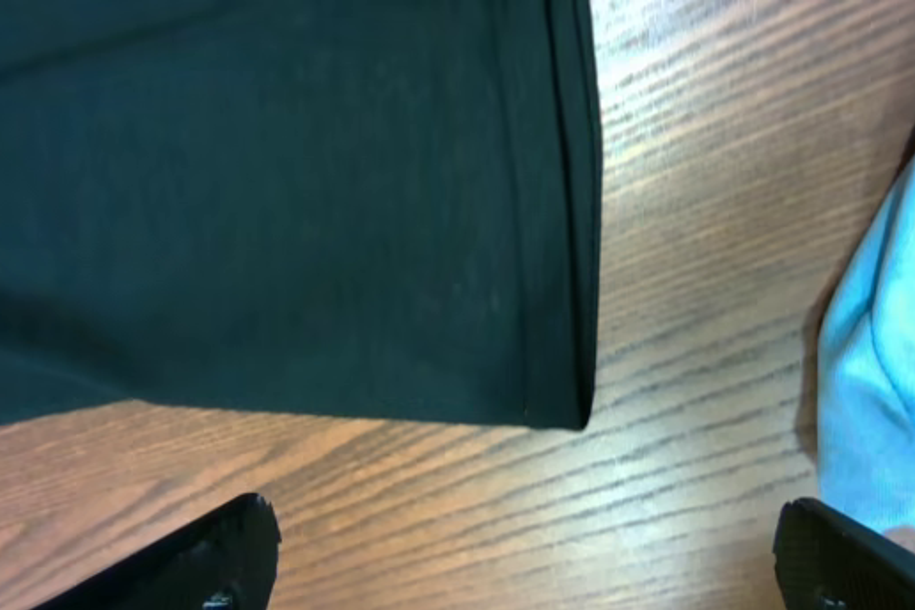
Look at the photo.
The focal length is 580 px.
Lining my fingers up with the black garment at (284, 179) takes a sideways move of four inches to the left.
The up/down offset of the black garment from the tool axis, in the tool frame, is one inch up.
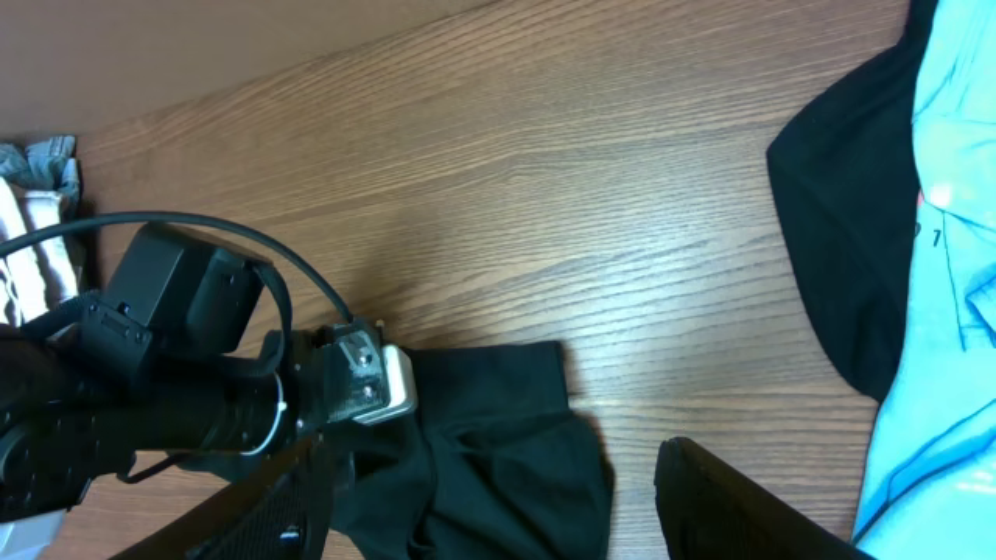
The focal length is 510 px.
Lining my fingers up with the black garment at (842, 170) takes a sideways move of ten inches to the right.
The up/down offset of the blue fabric at (928, 492) from the tool axis, in the tool frame, is eight inches down.
